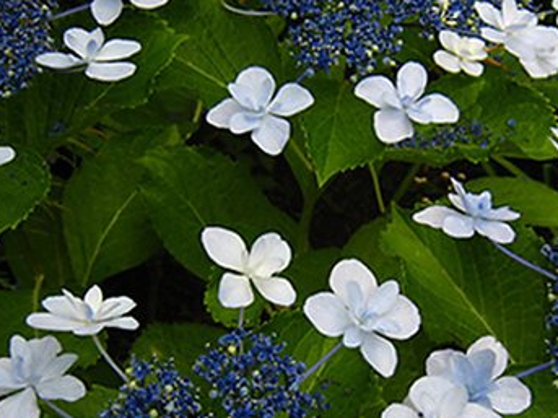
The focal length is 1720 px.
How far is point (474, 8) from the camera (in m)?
0.615
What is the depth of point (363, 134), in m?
0.578
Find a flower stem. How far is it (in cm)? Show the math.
Position in the image: (524, 261)
Edges: (493, 243), (555, 278)
Size in the image = √((555 - 493)² + (278 - 243)²) = 71 px
Physical size ≈ 2.3 cm
Depth = focal length · physical size / size in the image = 1720 · 2.3 / 71 = 55.7 cm
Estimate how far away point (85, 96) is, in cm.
59.0
